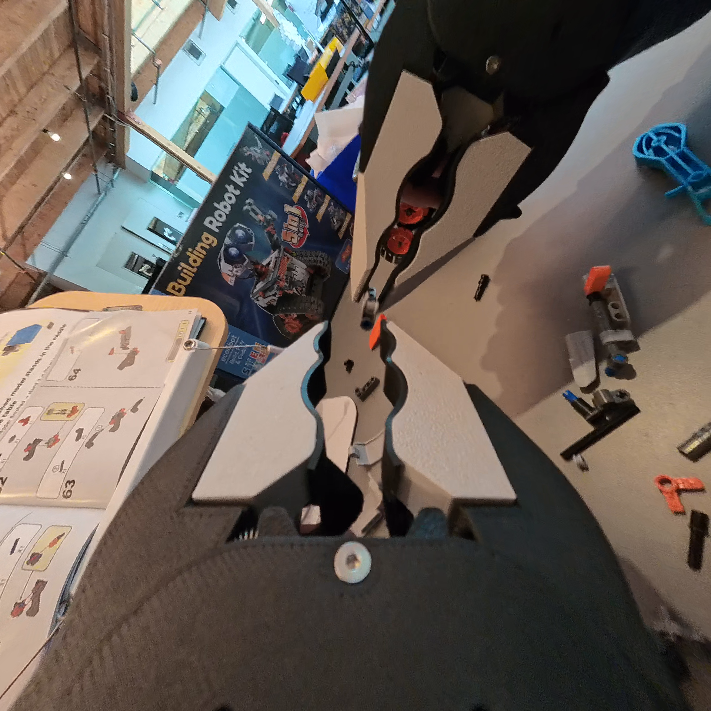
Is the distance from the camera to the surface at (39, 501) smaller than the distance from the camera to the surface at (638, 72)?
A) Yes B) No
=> A
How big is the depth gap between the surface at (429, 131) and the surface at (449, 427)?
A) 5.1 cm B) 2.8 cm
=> A
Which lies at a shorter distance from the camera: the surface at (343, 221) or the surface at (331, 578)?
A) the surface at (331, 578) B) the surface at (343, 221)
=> A
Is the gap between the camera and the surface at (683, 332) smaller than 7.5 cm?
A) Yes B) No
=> B
